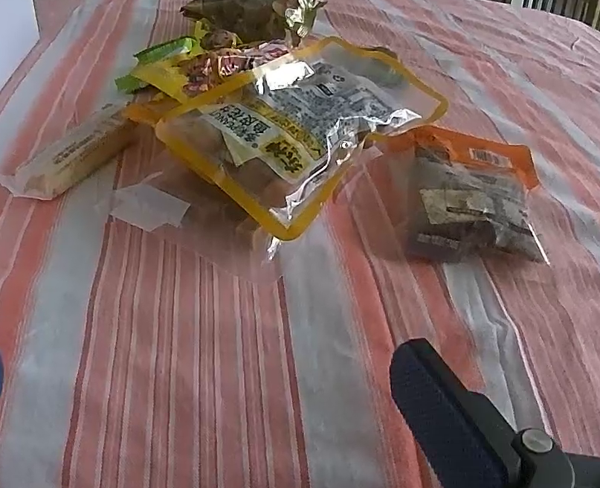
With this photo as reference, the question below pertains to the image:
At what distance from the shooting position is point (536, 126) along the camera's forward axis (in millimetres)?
344

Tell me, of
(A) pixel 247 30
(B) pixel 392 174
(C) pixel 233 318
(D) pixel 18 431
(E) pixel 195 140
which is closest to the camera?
(D) pixel 18 431

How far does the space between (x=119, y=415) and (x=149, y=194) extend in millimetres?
111

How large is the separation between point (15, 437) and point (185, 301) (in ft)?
0.30

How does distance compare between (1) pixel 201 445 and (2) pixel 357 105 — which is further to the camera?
(2) pixel 357 105

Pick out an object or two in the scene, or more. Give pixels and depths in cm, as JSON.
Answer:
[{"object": "long tan wrapped snack bar", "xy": [80, 153], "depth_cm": 23.4}]

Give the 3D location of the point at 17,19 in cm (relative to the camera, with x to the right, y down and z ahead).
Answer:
(-25.3, -21.0, 32.9)

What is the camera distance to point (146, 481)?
136mm

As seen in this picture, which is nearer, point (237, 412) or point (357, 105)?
point (237, 412)

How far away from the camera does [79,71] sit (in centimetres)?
34.1

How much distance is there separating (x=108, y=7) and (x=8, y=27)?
0.19 m

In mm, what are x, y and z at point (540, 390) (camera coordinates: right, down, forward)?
(110, 65, 177)

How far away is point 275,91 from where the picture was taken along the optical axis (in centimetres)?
22.7

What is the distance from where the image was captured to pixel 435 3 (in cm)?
58.6

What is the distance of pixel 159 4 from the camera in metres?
0.48

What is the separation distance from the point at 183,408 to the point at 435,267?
0.445ft

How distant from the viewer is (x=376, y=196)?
25.5 centimetres

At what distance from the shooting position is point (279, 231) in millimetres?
190
